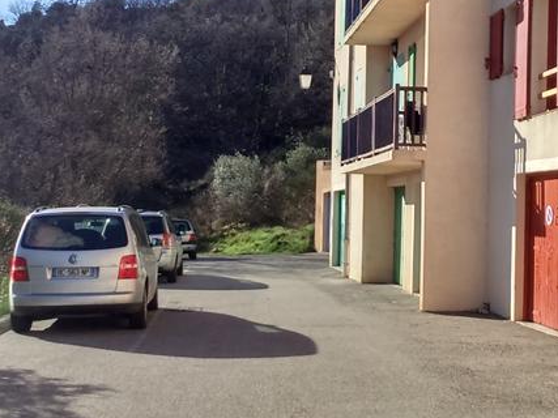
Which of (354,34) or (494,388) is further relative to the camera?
(354,34)

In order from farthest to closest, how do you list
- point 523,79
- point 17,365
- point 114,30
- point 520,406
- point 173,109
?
point 173,109 > point 114,30 > point 523,79 > point 17,365 > point 520,406

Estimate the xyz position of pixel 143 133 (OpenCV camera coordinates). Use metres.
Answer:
(-5.09, -2.82, 36.33)

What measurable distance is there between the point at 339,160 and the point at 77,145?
9924 millimetres

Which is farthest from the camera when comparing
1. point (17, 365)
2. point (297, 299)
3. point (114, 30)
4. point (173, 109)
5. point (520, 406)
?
point (173, 109)

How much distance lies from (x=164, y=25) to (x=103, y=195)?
31.6m

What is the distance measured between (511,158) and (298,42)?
49.4 metres

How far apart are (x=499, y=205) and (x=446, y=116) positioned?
1768 millimetres

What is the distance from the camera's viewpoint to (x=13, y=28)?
185 ft

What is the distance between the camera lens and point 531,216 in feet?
47.7

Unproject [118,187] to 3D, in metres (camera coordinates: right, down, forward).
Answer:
(-5.99, -0.81, 36.21)

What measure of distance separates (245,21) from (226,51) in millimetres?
4003

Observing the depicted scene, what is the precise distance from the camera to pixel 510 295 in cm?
1502

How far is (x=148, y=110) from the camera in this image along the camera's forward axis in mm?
39132

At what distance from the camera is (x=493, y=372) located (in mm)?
10121

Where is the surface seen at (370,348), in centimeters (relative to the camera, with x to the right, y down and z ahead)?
(113, 172, 1198)

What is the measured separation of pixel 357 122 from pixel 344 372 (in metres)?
11.7

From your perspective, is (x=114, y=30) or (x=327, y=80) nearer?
(x=114, y=30)

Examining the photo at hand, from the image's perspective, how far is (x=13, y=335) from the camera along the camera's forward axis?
44.6 feet

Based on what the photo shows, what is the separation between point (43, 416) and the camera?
7981 millimetres

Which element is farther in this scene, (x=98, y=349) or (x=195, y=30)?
(x=195, y=30)

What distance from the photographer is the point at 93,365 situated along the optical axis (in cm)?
1072

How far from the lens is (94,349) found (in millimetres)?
11998
